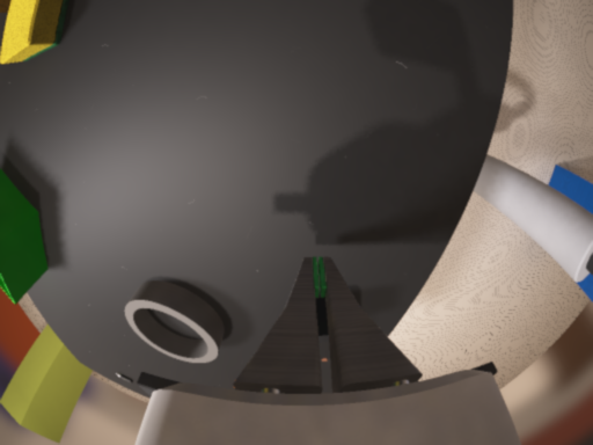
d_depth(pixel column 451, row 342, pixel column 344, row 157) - 1176 mm.
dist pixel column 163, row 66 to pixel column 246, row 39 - 48 mm.
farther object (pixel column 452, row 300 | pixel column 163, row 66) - Pixel column 452, row 300.
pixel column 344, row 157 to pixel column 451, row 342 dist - 1836 mm.
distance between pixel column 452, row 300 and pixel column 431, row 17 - 1385 mm.
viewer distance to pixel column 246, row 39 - 91 mm.
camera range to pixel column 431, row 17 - 77 mm.
